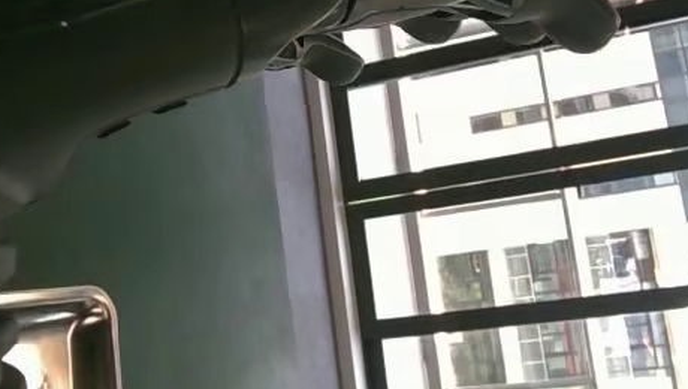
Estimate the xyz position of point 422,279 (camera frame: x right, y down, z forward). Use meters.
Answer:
(0.390, 0.416, 3.203)

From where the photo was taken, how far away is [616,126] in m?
2.809

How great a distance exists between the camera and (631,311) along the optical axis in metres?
2.744

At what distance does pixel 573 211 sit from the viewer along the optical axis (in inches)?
113.57

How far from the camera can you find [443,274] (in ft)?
10.336

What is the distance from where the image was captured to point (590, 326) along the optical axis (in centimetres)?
282.2

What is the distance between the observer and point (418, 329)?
3.190m

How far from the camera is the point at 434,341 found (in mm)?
3152

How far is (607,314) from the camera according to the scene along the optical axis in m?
2.787

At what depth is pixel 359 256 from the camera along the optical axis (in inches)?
132.37
